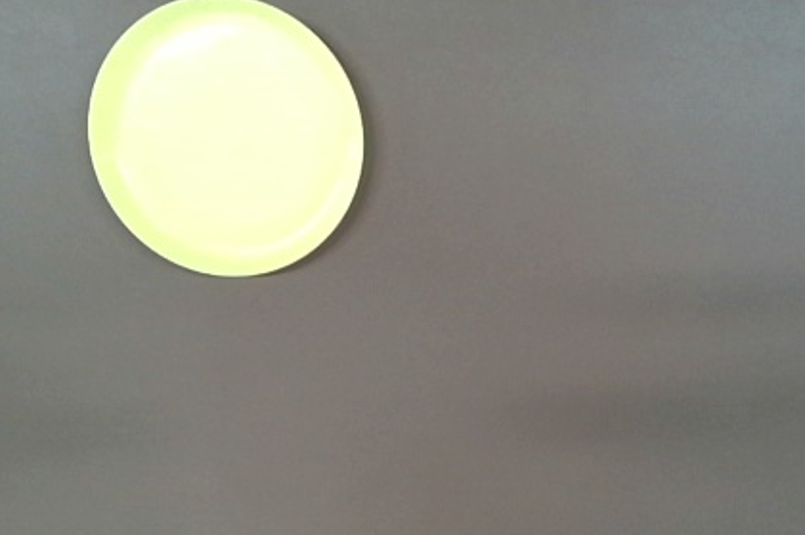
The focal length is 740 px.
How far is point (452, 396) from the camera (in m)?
0.570
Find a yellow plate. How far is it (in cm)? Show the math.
Pixel: (226, 136)
Edges: (88, 135), (364, 135)
Size in the image = 364 - 88 = 276 px
Actual size ≈ 18.5 cm
Depth = focal length * actual size / size in the image = 740 * 18.5 / 276 = 49.6 cm
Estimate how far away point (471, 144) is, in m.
0.519
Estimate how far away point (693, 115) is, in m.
0.517
